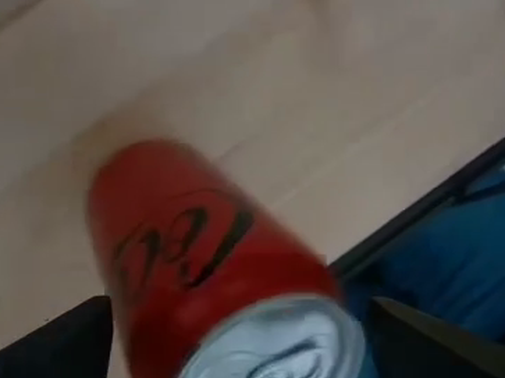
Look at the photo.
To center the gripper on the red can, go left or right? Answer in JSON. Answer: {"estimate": "left"}
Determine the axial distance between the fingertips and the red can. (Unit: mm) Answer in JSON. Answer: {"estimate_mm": 13}
